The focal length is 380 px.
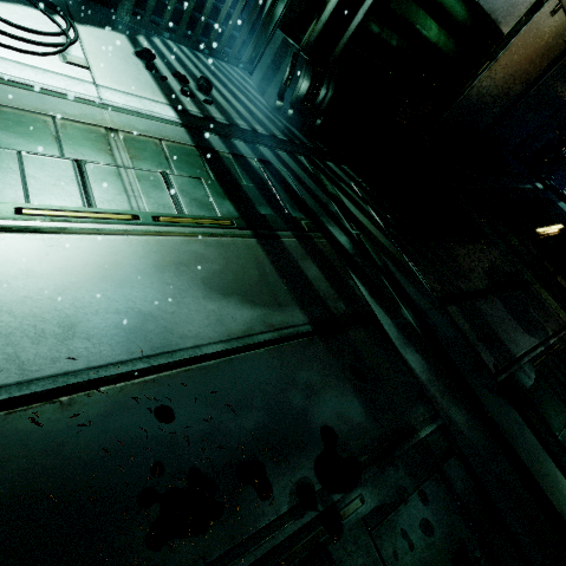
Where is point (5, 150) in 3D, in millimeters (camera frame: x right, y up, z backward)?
(-1259, 609, -1759)

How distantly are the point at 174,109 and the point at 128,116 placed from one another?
1.48 feet

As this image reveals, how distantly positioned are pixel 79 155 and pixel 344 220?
1944mm

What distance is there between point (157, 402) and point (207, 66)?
130 inches

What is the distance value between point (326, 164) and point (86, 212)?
8.00ft

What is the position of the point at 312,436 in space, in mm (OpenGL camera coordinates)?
(134, -659, -1705)

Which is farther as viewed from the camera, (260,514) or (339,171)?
(339,171)

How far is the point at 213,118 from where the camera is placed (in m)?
2.97

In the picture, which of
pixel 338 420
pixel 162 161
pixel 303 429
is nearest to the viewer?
pixel 303 429

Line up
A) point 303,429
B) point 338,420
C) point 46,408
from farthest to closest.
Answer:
point 338,420 → point 303,429 → point 46,408

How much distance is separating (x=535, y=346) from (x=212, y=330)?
3.40 m

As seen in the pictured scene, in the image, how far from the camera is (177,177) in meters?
2.29

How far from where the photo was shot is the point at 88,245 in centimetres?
168

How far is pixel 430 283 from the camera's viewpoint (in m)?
3.25

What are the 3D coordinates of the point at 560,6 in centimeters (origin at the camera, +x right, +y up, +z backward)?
(406, 404, -493)

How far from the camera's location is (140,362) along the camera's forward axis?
1.50 metres

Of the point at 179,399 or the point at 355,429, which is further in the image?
the point at 355,429

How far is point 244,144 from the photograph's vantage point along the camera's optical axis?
9.79ft

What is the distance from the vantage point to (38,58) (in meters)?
2.27

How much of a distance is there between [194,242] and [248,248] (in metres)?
0.34

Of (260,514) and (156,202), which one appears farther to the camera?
(156,202)

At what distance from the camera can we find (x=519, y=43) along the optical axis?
17.2ft

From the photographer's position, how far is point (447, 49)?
4833 millimetres
